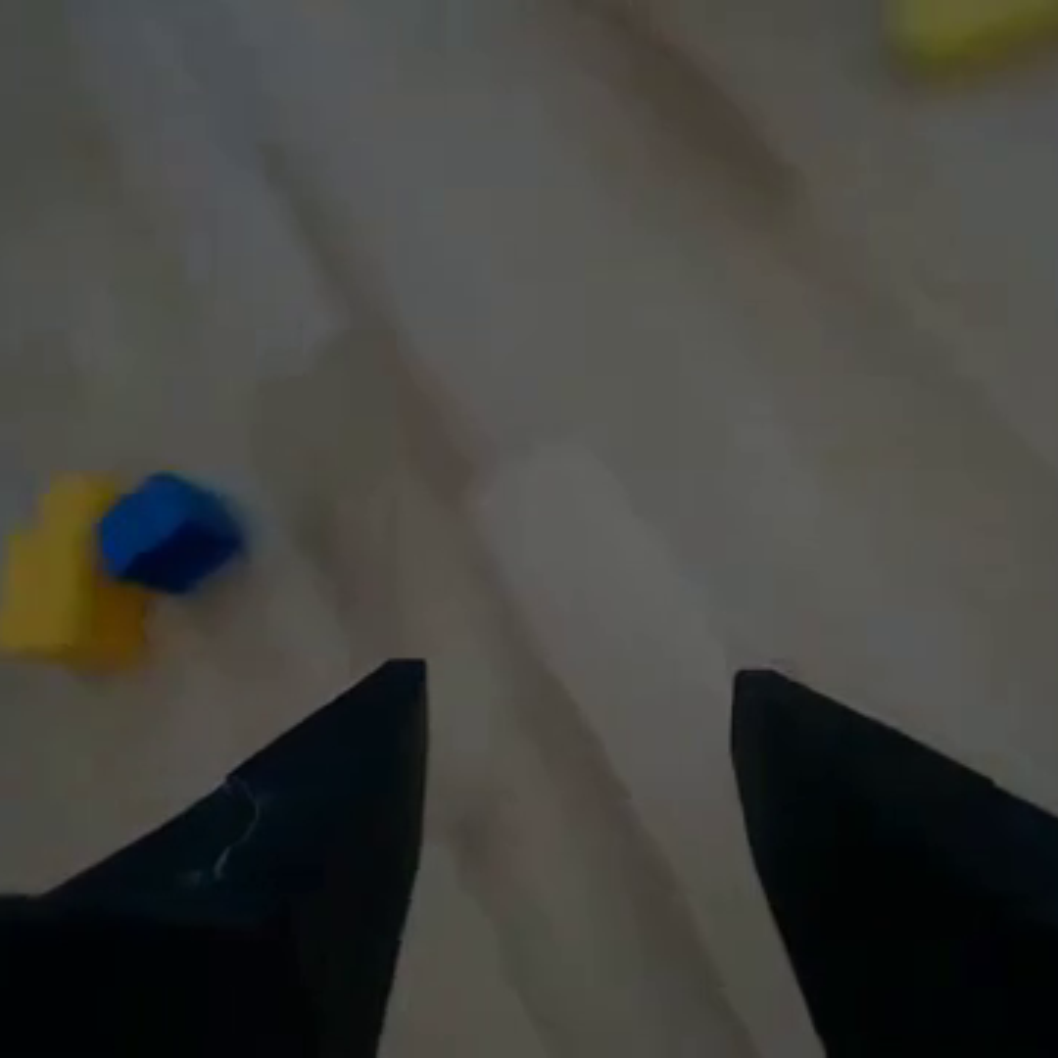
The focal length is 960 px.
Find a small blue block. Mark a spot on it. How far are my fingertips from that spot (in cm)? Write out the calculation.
Where the fingertips would meet: pixel (594, 698), depth ≈ 10.9 cm
Small blue block: pixel (163, 530), depth ≈ 28.4 cm
Ahead = object depth − fingertip depth = 28.4 − 10.9 = 17.5 cm
Right of the fingertips ≈ -11.1 cm
Down from the fingertips ≈ -2.0 cm
Distance = √(ahead² + right² + down²) = √(17.5² + (-11.1)² + (-2.0)²) = 20.8 cm
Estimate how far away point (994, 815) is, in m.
0.070
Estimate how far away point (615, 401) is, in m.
0.283
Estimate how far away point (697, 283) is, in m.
0.284
